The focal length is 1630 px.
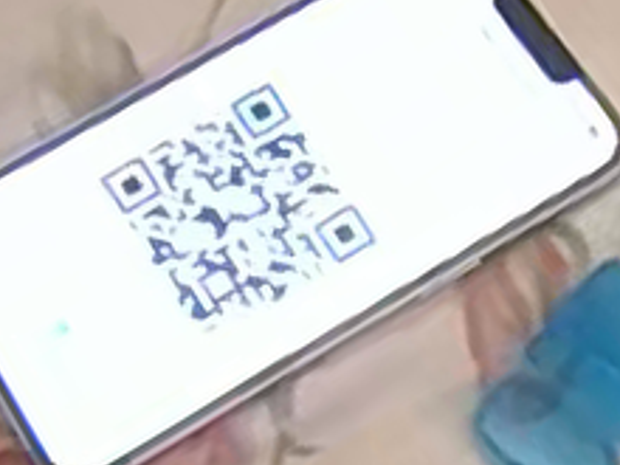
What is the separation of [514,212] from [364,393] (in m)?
0.05

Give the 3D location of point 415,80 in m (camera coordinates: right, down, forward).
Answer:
(0.023, -0.034, 0.365)

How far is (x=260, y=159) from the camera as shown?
35.6 cm

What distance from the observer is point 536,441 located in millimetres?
340

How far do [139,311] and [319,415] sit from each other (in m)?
0.04

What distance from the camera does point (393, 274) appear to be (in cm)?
35.0

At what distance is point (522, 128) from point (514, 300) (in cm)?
3.9

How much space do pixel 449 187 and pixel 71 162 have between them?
8.1 centimetres

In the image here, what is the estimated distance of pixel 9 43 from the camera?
363mm

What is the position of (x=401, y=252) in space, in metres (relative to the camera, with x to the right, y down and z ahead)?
(0.019, 0.004, 0.351)

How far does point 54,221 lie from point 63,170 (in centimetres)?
1.1

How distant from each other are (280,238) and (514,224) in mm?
50

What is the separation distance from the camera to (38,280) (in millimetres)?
346

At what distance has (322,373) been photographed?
1.130ft

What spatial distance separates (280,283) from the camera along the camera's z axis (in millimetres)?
349

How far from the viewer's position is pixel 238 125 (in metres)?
0.36

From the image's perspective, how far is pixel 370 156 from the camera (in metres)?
0.36

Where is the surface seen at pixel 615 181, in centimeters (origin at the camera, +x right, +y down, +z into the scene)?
(6.5, -1.1, 36.1)
